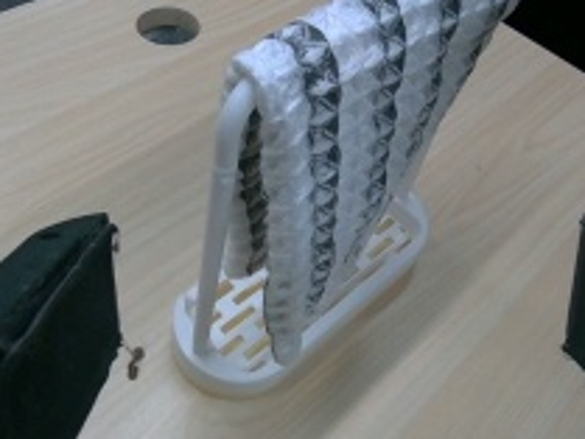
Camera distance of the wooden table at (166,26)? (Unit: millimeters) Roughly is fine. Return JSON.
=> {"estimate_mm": 490}
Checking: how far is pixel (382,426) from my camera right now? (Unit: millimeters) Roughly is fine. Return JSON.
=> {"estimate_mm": 304}
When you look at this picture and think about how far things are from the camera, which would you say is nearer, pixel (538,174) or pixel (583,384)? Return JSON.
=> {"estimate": "pixel (583,384)"}
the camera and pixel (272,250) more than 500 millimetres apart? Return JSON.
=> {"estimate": false}
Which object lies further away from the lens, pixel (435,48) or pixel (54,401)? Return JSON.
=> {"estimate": "pixel (435,48)"}
